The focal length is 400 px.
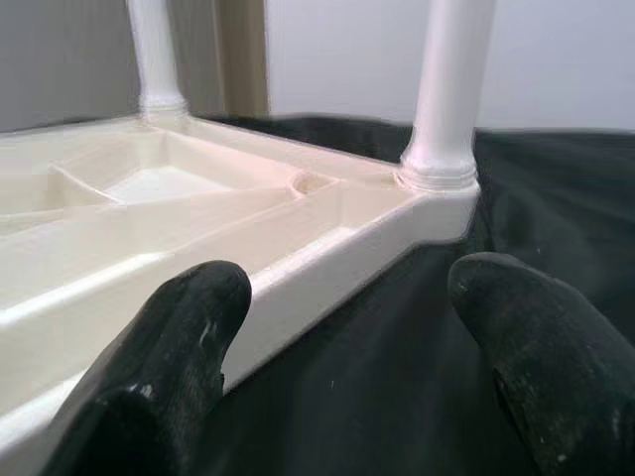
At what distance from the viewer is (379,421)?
11.7 cm

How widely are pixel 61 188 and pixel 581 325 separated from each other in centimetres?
25.2

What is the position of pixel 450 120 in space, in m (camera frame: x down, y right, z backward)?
(-0.059, 0.070, -0.211)

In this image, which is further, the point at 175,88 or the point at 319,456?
the point at 175,88

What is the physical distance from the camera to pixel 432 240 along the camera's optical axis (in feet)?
0.722

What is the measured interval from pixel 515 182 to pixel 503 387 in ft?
0.768

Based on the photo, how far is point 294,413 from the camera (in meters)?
0.122

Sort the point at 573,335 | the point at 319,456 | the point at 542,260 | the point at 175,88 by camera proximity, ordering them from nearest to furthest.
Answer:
the point at 573,335, the point at 319,456, the point at 542,260, the point at 175,88

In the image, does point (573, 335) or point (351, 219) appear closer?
point (573, 335)

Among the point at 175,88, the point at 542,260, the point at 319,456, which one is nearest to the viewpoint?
the point at 319,456

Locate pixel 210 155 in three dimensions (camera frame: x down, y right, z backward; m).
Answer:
(-0.053, -0.073, -0.275)

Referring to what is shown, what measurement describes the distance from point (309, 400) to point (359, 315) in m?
0.048

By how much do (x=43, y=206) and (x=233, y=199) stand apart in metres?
0.110

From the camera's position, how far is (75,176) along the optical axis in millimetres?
262

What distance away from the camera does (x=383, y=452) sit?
0.108 meters

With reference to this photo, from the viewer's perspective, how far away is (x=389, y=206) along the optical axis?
8.62 inches

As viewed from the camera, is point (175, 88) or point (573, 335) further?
point (175, 88)

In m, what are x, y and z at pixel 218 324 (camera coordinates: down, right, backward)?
(0.018, -0.019, -0.076)

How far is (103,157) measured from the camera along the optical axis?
0.279 meters

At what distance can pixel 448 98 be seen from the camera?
0.679 feet

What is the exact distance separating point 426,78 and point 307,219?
9.8 centimetres

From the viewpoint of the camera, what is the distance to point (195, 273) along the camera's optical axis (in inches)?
3.24

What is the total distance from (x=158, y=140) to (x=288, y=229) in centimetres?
16.2
